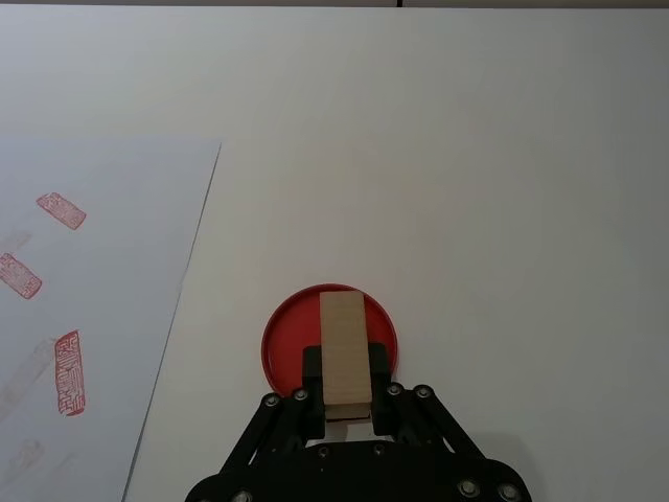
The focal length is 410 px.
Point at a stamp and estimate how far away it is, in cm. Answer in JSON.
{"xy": [68, 352], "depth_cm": 20.6}
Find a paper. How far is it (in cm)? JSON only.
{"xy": [100, 213], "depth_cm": 25.1}
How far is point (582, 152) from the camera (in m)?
0.27
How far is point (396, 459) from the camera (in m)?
0.11
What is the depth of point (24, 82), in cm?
31.6
